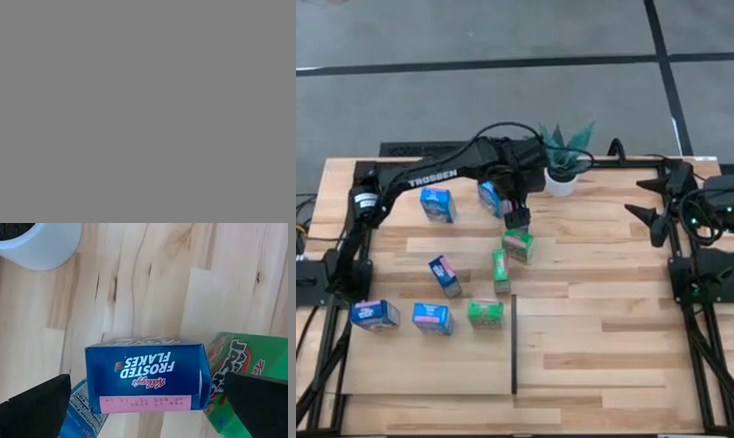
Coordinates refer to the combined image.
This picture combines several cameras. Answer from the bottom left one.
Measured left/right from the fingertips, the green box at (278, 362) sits 7.9 centimeters right.
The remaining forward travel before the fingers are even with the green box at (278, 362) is 2.0 centimeters.
